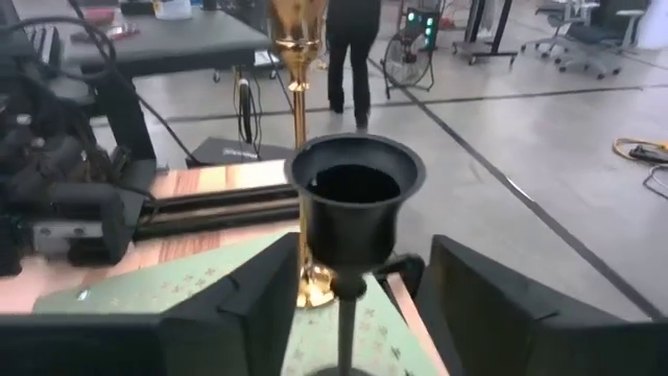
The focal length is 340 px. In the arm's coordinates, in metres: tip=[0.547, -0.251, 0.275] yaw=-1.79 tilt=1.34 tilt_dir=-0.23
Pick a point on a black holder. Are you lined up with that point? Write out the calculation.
Black holder: at (353, 172)
Where the gripper would land if lowered straight down: (368, 247)
Gap right in the image ≈ -0.006 m
Gap up in the image ≈ 0.020 m
Image right, in the arm's axes = (cos(yaw), sin(yaw)) = (cos(-1.79), sin(-1.79)) = (-0.217, -0.976)
Image up, in the arm's axes = (-sin(yaw), cos(yaw)) = (0.976, -0.217)
Move = gap right * image right + gap up * image up = -0.006 * (-0.217, -0.976) + 0.020 * (0.976, -0.217) = (0.021, 0.002) m
Goal = tip + move = (0.547, -0.251) + (0.021, 0.002) = (0.568, -0.249) m
Distance to move = sqrt(0.021^2 + 0.002^2) = 0.021 m
Lined up (within 0.02 m)? 0.021 >= 0.02, so no
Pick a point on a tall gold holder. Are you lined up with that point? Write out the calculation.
Tall gold holder: at (295, 15)
Where the gripper would land if lowered straight down: (368, 247)
Gap right in the image ≈ -0.031 m
Gap up in the image ≈ 0.093 m
Image right, in the arm's axes = (cos(yaw), sin(yaw)) = (cos(-1.79), sin(-1.79)) = (-0.217, -0.976)
Image up, in the arm's axes = (-sin(yaw), cos(yaw)) = (0.976, -0.217)
Move = gap right * image right + gap up * image up = -0.031 * (-0.217, -0.976) + 0.093 * (0.976, -0.217) = (0.097, 0.010) m
Goal = tip + move = (0.547, -0.251) + (0.097, 0.010) = (0.644, -0.241) m
Distance to move = sqrt(0.097^2 + 0.010^2) = 0.098 m
Lined up (within 0.02 m)? 0.098 >= 0.02, so no
